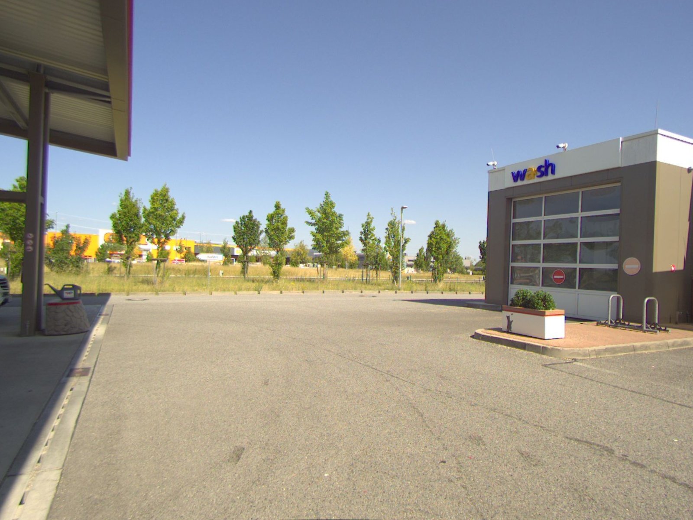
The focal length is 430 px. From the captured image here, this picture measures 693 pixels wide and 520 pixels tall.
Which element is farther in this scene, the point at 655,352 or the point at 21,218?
the point at 21,218

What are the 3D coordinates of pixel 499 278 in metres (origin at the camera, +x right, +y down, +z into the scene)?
(5.00, 0.59, 14.11)

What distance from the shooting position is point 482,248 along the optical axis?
48.2 feet

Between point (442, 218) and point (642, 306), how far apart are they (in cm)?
3140

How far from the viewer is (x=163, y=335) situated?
25.7 feet

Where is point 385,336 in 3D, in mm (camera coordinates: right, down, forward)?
(741, 1410, 8168)

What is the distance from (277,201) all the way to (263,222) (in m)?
1.60

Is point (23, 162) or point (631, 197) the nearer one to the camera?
point (23, 162)

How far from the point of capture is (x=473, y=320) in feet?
34.2

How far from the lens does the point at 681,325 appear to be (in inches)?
368

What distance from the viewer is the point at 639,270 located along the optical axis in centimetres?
1032

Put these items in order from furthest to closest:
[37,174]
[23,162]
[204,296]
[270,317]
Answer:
[204,296], [270,317], [37,174], [23,162]

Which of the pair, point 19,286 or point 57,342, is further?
point 19,286

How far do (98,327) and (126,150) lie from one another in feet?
22.9

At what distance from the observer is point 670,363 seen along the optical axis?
21.5 ft

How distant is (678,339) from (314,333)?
22.2 ft

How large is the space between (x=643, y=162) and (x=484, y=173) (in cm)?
484

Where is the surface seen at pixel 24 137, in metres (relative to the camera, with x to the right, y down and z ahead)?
(-5.88, -2.15, 7.64)

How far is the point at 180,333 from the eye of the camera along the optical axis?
821cm

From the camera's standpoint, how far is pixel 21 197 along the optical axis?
25.1 feet

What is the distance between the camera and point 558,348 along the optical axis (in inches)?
270

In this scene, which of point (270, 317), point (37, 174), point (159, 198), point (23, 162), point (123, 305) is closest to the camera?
point (23, 162)

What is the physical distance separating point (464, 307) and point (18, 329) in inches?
445
